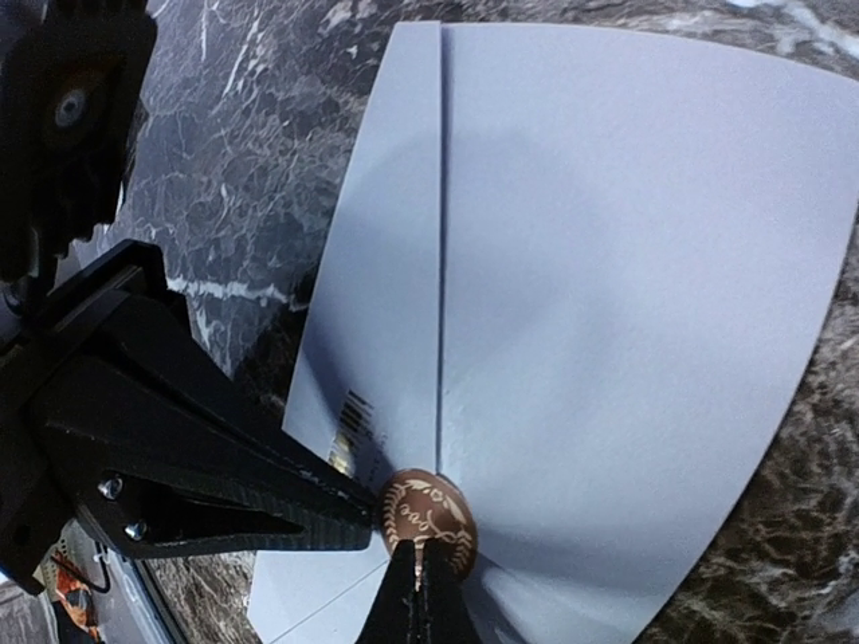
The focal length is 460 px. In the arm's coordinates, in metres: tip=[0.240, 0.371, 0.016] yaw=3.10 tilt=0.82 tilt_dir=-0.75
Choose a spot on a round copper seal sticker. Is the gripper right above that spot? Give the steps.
Round copper seal sticker: at (422, 509)
Where the gripper would land: (434, 547)
Error right in the picture: about -0.002 m
Error up in the picture: about 0.010 m
Picture right, in the arm's axes = (cos(yaw), sin(yaw)) = (cos(3.10), sin(3.10)) = (-0.999, 0.042)
Picture up, in the arm's axes = (-sin(yaw), cos(yaw)) = (-0.042, -0.999)
Move = error right * picture right + error up * picture up = -0.002 * (-0.999, 0.042) + 0.010 * (-0.042, -0.999) = (0.002, -0.010) m
New position = tip + move = (0.240, 0.371) + (0.002, -0.010) = (0.242, 0.361) m
Distance to move = sqrt(0.002^2 + (-0.010)^2) = 0.010 m
Lined up (within 0.02 m)? 0.010 < 0.02, so yes
